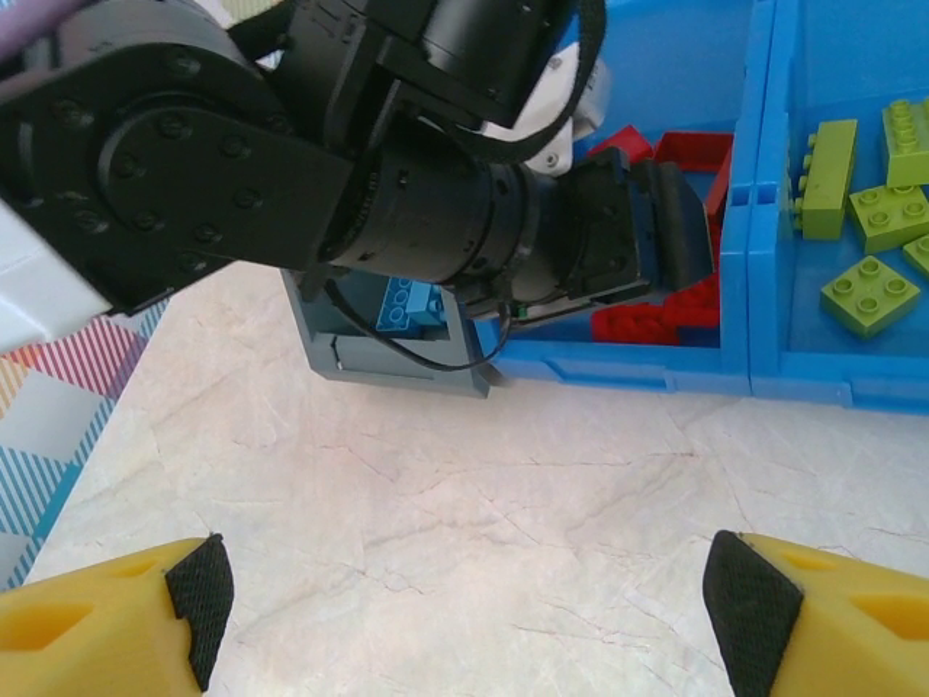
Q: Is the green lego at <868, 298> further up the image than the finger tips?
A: Yes.
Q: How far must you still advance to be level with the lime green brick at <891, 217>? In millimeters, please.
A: Approximately 243 mm.
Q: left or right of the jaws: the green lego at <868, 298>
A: Right, I think.
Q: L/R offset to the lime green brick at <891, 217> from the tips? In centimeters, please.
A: About 23.5 cm to the right.
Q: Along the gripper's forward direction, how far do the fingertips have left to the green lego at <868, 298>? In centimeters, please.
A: 21.1 cm in the pointing direction.
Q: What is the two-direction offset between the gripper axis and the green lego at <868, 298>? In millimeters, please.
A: Move 213 mm to the right and 34 mm down.
